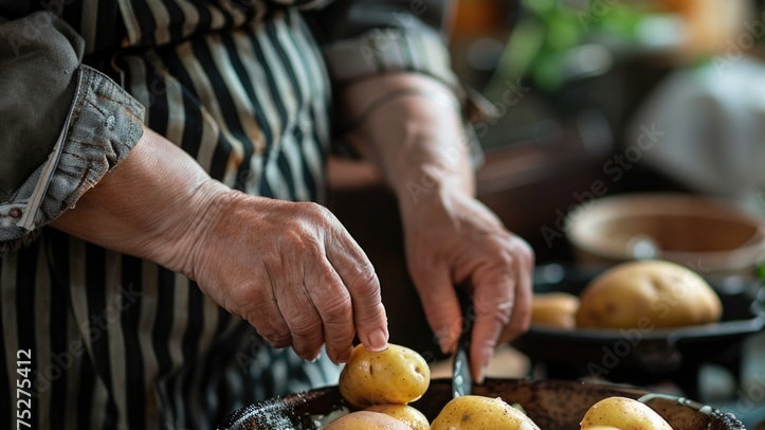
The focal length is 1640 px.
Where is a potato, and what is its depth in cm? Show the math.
Location: (648, 298)
Endpoints: (581, 300), (718, 298)
Span in pixels = sqrt((718 - 581)^2 + (300 - 298)^2) = 137 px
Actual span: about 10.0 cm
Depth = focal length * actual span / span in pixels = 1640 * 10.0 / 137 = 119.7 cm
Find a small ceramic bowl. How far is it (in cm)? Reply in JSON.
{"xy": [672, 232], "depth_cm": 163.7}
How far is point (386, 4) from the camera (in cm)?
120.2
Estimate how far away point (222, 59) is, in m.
1.053
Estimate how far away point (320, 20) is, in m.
1.185
